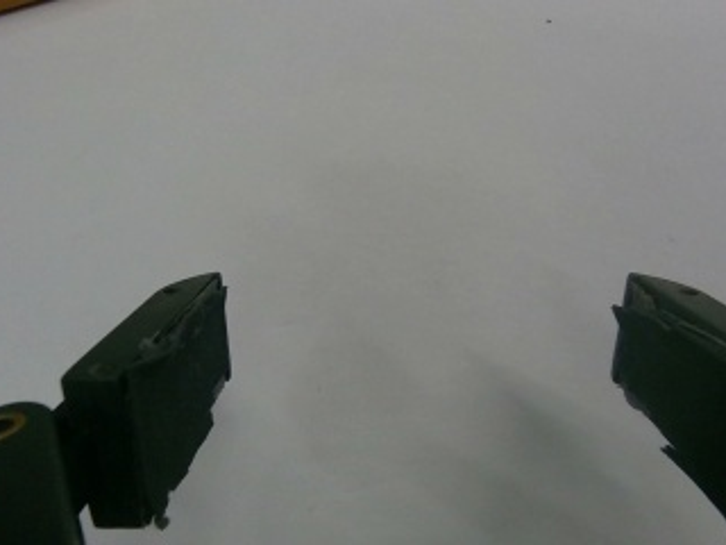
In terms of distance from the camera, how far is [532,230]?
0.15 metres

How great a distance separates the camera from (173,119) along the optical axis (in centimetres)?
17.4

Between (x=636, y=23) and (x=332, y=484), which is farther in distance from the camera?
(x=636, y=23)

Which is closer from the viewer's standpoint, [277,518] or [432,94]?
[277,518]

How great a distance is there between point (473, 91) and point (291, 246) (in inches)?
3.69

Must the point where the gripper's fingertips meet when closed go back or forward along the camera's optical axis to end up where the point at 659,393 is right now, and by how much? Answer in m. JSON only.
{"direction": "back", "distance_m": 0.034}

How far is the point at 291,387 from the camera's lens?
125 mm

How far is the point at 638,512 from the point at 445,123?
0.13 m

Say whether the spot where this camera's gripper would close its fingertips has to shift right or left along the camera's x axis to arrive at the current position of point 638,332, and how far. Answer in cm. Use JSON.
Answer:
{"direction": "right", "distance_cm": 3.4}

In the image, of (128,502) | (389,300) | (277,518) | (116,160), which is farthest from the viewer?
(116,160)

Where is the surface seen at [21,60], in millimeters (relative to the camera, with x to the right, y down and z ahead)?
(-130, -81, 191)

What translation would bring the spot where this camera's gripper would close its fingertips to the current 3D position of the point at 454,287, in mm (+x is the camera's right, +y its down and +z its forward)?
(14, -2, 28)

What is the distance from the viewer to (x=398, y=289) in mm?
139

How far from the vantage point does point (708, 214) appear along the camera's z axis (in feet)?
0.50

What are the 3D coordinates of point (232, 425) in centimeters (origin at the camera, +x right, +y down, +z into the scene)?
(-3.1, 3.7, 12.0)

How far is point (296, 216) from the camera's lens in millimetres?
152

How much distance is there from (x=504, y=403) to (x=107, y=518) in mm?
89

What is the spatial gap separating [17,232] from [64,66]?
7.7cm

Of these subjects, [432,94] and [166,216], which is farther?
[432,94]

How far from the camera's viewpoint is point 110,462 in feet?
0.21

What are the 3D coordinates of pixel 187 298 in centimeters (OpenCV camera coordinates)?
(-2.9, 0.4, 8.4)

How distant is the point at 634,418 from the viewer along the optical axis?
12.1cm

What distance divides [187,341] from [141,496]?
2.2 centimetres

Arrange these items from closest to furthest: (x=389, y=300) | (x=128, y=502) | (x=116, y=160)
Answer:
(x=128, y=502) < (x=389, y=300) < (x=116, y=160)

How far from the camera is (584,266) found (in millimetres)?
143

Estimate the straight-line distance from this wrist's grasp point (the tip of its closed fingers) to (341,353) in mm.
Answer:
29

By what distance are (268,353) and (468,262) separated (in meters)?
0.06
